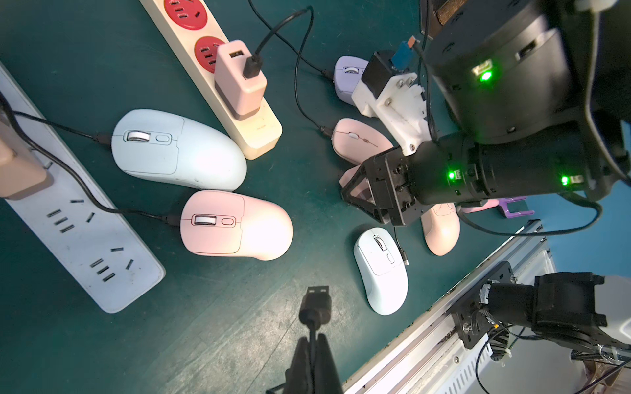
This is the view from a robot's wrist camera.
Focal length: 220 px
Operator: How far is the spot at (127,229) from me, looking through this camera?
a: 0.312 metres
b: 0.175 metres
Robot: b
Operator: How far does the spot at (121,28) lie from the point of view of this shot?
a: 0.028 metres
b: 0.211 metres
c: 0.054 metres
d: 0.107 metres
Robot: b
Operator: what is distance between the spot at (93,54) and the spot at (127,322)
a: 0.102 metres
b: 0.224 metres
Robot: b
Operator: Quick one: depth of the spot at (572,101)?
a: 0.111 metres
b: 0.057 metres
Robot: a
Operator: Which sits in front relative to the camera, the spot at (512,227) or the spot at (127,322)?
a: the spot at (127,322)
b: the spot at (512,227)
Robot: a
